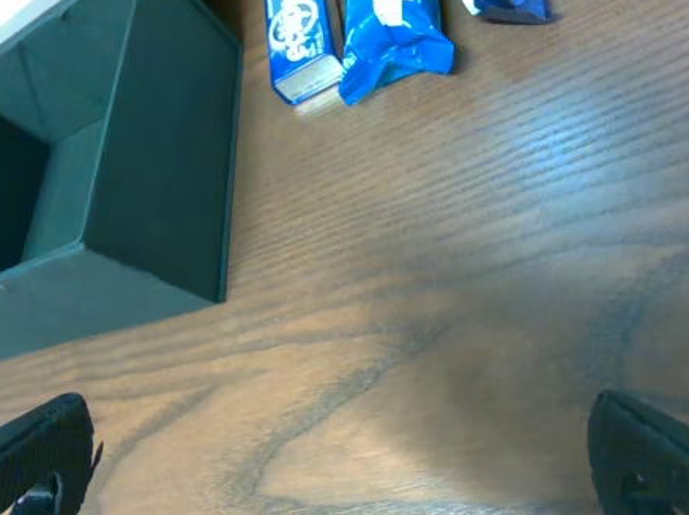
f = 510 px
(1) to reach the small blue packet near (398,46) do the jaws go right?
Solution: Yes
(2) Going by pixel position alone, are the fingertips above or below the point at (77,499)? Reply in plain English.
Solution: The fingertips appear above the point at (77,499) in the image.
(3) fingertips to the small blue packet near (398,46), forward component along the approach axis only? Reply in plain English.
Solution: Along the gripper's pointing direction, the small blue packet near (398,46) lies ahead of the fingertips by 17.1 centimetres.
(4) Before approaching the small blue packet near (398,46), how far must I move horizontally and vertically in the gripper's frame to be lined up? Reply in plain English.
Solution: The in-plane displacement from the gripper axis to the small blue packet near (398,46) amounts to 2.8 centimetres right and 5.8 centimetres up.
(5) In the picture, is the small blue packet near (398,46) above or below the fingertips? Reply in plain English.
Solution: The small blue packet near (398,46) appears above the fingertips in the picture.
